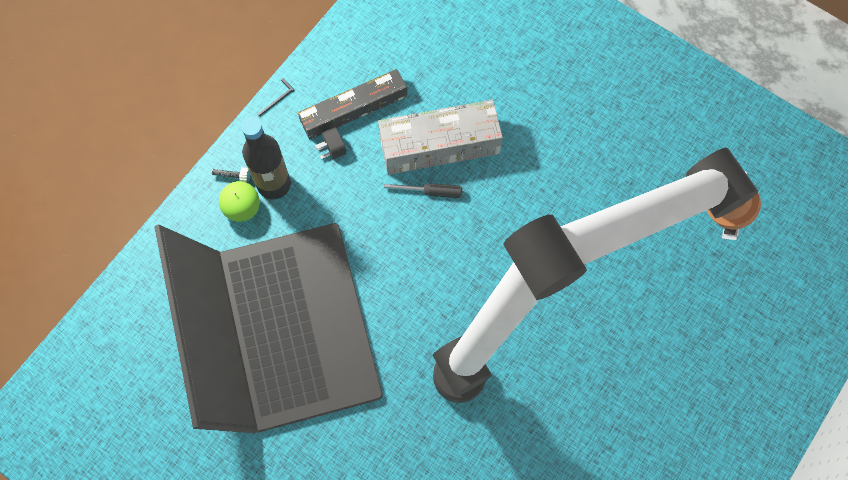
Q: Tell me the distance between the screwdriver at (432, 189) and the bottle at (264, 160). Use a full sentence.
A: The screwdriver at (432, 189) and the bottle at (264, 160) sit about 1.0ft from each other.
Q: Estimate the distance that separates the bolt at (234, 174) and the box at (353, 103). Use a full sentence.
A: As the crow flies, the bolt at (234, 174) to the box at (353, 103) is 0.8ft.
Q: What is the distance between the camera and the bottle at (264, 160)? Use a full sentence.
A: From the lens, the bottle at (264, 160) is about 4.8ft away.
